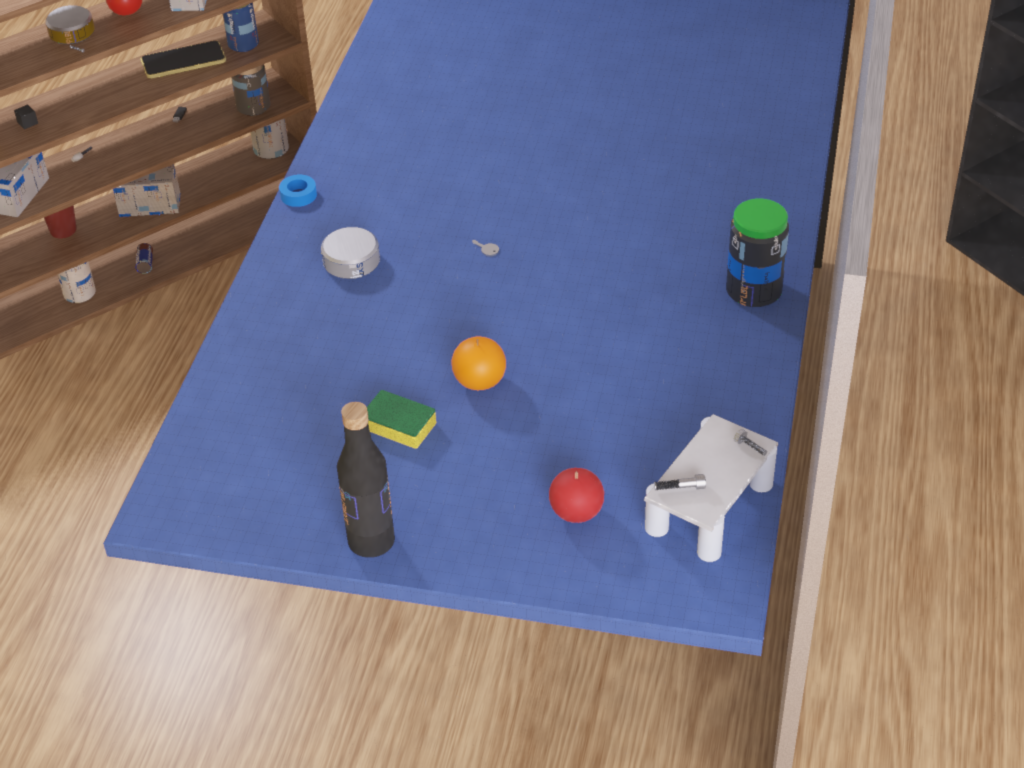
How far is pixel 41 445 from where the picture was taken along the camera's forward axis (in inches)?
127.67

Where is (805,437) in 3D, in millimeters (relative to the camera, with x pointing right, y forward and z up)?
(546, 3200, -99)

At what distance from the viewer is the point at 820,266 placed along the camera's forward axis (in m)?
3.538

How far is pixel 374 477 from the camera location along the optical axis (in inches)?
81.14

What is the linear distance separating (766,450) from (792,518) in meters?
0.917

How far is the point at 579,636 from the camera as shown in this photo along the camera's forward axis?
2887mm

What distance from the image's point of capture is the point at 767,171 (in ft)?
8.837

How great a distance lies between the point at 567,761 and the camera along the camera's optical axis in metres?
2.712

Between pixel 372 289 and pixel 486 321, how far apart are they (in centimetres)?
18.4

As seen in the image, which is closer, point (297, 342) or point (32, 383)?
point (297, 342)

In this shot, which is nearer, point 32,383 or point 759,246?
point 759,246

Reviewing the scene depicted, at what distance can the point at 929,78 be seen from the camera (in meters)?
4.013

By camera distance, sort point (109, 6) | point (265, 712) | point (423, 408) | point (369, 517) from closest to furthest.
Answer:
point (369, 517) → point (423, 408) → point (265, 712) → point (109, 6)

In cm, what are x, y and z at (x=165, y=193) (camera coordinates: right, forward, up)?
(-69.4, 344.8, 38.2)

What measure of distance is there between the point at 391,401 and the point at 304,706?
0.722 metres

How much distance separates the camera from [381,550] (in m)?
2.151

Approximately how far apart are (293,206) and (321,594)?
0.706 meters
